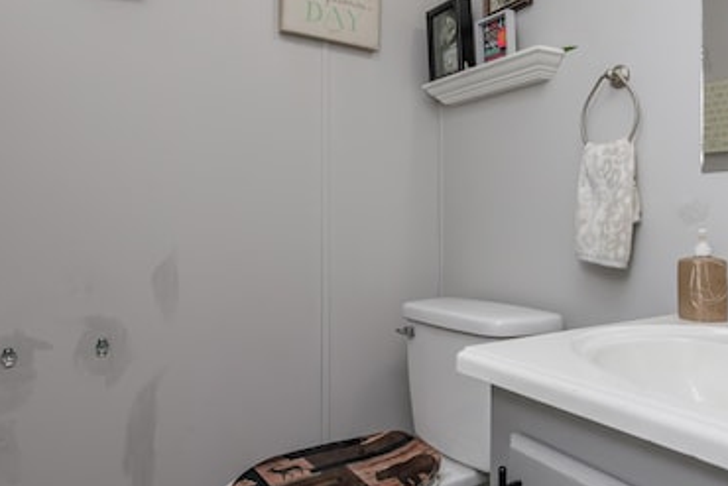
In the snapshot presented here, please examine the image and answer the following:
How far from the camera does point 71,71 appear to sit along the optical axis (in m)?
1.44

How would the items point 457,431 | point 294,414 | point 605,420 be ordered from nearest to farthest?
point 605,420, point 457,431, point 294,414

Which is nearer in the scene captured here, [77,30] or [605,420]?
[605,420]

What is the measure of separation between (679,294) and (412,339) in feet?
2.46

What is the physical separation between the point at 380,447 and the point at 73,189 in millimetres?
935

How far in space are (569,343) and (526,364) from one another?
0.48 feet

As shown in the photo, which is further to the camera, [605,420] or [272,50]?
[272,50]

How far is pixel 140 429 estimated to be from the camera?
1.53 metres

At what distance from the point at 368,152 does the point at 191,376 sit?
0.78 metres

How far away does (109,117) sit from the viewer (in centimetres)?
148

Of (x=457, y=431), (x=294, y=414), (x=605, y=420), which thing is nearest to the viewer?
(x=605, y=420)

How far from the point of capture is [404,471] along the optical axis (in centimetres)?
127

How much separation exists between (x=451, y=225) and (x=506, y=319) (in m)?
0.56

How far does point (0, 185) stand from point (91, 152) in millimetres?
185

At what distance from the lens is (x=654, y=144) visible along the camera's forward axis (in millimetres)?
1089

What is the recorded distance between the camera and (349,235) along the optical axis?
1.73 meters

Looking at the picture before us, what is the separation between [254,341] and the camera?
163 centimetres

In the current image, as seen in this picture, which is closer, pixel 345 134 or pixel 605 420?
pixel 605 420

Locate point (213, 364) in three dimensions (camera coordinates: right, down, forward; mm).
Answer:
(-375, 313, 1594)

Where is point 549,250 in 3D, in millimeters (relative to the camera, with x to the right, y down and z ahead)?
(478, 20, 1400)

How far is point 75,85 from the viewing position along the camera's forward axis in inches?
56.8

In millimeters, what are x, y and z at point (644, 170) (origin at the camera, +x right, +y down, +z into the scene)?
(589, -152, 1110)

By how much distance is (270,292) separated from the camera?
5.39 feet
